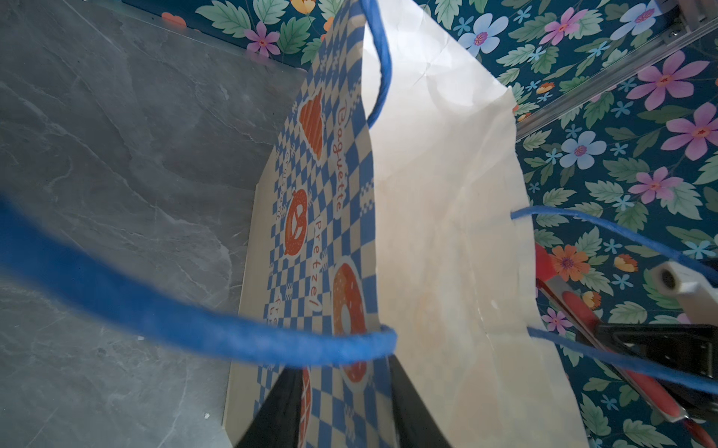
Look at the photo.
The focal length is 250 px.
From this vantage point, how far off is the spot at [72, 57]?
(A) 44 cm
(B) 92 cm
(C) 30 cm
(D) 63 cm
(C) 30 cm
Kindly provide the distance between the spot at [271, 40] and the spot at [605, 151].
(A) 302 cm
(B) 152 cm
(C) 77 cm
(C) 77 cm
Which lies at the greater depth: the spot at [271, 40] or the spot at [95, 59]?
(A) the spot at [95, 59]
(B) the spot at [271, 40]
(B) the spot at [271, 40]
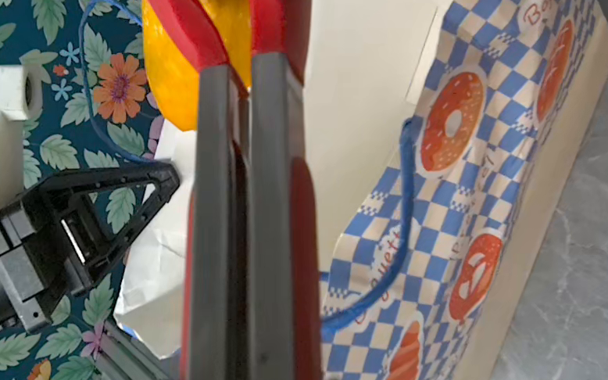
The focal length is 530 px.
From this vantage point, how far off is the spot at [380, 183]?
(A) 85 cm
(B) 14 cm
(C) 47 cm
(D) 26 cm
(D) 26 cm
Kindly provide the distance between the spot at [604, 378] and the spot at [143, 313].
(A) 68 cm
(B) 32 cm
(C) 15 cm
(B) 32 cm
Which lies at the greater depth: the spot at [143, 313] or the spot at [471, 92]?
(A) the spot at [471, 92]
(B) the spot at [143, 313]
(B) the spot at [143, 313]
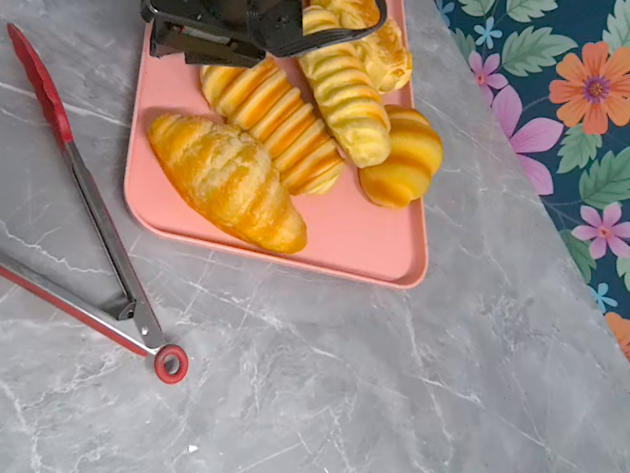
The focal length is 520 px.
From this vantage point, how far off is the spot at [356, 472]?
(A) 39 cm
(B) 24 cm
(A) 39 cm
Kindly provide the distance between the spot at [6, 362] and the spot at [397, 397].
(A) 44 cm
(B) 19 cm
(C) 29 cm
(C) 29 cm
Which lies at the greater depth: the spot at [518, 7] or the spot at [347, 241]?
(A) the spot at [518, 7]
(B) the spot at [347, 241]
(A) the spot at [518, 7]
